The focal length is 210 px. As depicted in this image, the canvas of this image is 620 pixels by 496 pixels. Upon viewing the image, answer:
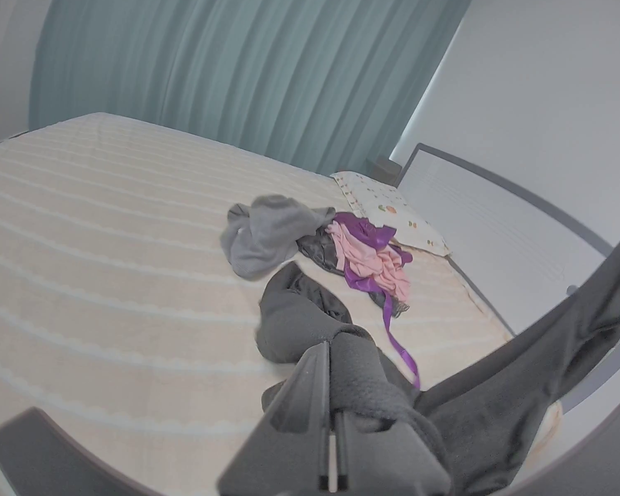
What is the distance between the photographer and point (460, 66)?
918 mm

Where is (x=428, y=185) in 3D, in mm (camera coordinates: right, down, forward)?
(665, -355, 1064)

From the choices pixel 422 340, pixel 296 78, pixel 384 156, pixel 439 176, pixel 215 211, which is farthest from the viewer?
pixel 384 156

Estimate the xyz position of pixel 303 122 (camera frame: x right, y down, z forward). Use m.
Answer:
(-0.057, -0.862, 1.340)

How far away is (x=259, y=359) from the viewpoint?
0.279m

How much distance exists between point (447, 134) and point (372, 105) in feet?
2.036

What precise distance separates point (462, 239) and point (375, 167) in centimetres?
93.3

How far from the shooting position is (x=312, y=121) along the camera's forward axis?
1361 mm

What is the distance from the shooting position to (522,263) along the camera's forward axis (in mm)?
539

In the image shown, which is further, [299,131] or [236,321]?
[299,131]

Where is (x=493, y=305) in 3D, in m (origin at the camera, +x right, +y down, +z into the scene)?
(0.675, 0.222, 0.612)

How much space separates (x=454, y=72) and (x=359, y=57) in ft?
2.169

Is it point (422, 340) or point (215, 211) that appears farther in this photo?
point (215, 211)

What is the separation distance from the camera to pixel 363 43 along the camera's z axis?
3.424 ft

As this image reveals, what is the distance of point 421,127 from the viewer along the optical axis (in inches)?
48.76

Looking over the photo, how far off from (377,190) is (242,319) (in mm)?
963

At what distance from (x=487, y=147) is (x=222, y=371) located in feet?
4.072

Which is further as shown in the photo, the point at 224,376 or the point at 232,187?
the point at 232,187

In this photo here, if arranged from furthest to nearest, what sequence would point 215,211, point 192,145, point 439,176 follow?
1. point 439,176
2. point 192,145
3. point 215,211

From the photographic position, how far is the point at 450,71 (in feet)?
3.298

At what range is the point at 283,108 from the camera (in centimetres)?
128.7

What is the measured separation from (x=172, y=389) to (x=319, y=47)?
5.564 ft

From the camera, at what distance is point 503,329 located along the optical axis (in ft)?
1.778
